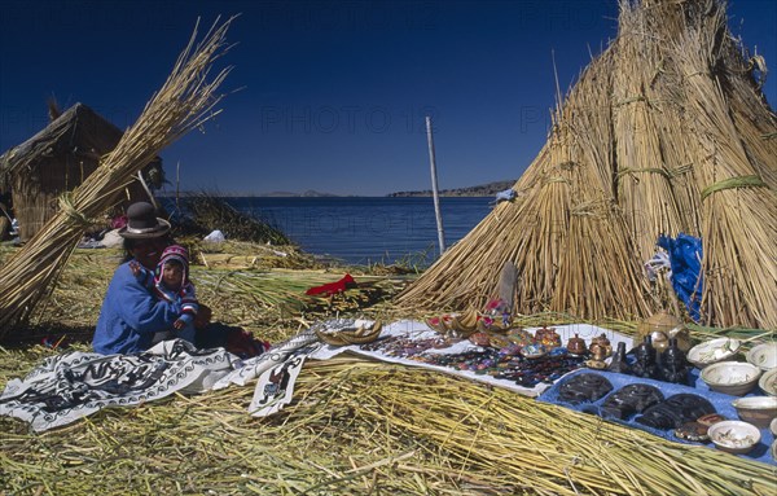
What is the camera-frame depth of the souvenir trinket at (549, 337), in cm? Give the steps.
Edges: (534, 338), (560, 338)
Real span parallel to the image plane: about 13.2 cm
Span in pixels = 560 - 534 = 26 px
Focal length: about 630 px
Distance = focal length * real span / span in pixels = 630 * 13.2 / 26 = 319.8 cm
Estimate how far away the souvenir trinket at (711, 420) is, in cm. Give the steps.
Edges: (695, 421), (727, 419)
Real span parallel to the image plane: about 10.5 cm
Span in pixels = sqrt((727 - 695)^2 + (421 - 419)^2) = 32 px
Distance = focal length * real span / span in pixels = 630 * 10.5 / 32 = 206.7 cm
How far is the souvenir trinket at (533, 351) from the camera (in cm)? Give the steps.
Edges: (520, 352), (545, 348)
Real span parallel to the image plane: about 12.1 cm
Span in pixels = sqrt((545 - 520)^2 + (352 - 348)^2) = 25 px
Distance = focal length * real span / span in pixels = 630 * 12.1 / 25 = 304.9 cm
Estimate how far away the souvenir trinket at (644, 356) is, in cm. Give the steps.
Edges: (646, 335), (644, 377)
Real span parallel to the image plane: about 17.6 cm
Span in pixels = sqrt((646 - 644)^2 + (377 - 335)^2) = 42 px
Distance = focal length * real span / span in pixels = 630 * 17.6 / 42 = 264.0 cm
